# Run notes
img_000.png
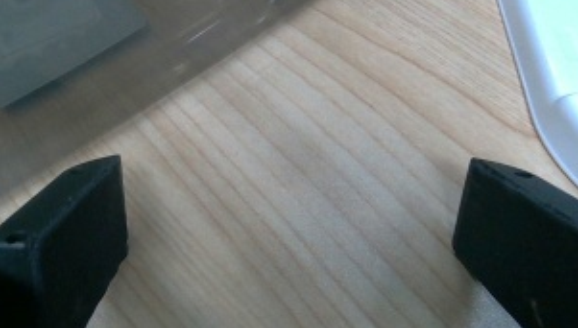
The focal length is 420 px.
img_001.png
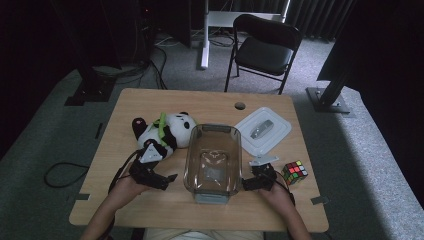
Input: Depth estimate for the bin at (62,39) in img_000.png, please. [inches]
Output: 4.9 inches
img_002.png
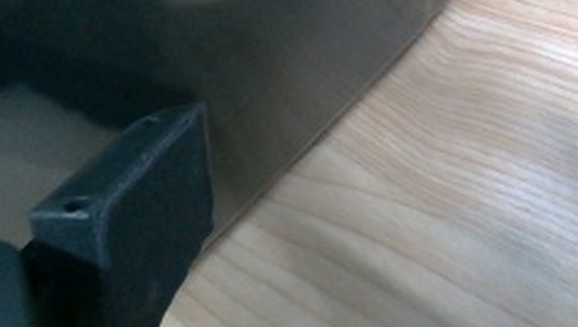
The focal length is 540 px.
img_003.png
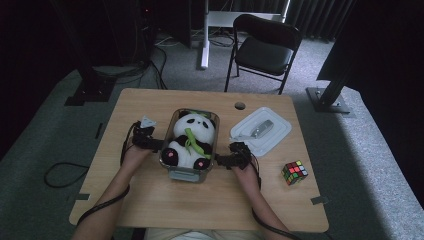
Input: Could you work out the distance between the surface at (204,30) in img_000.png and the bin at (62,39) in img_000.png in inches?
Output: 1.8 inches
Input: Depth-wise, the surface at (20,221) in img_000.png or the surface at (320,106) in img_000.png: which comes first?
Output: the surface at (20,221) in img_000.png
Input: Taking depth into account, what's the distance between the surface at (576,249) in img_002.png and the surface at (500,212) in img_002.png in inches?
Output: 0.7 inches
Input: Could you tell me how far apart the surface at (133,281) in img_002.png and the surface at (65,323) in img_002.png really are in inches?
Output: 0.3 inches
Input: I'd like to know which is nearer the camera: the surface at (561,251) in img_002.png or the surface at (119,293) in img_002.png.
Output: the surface at (119,293) in img_002.png
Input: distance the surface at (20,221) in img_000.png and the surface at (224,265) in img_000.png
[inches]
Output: 1.9 inches
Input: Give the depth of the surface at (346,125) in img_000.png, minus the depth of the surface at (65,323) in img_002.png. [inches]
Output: 1.9 inches
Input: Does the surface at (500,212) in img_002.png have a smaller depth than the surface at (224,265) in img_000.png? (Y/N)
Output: N
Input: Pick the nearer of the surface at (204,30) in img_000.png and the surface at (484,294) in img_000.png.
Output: the surface at (484,294) in img_000.png
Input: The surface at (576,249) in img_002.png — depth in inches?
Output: 4.6 inches
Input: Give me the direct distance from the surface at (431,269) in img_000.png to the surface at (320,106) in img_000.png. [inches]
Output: 2.0 inches
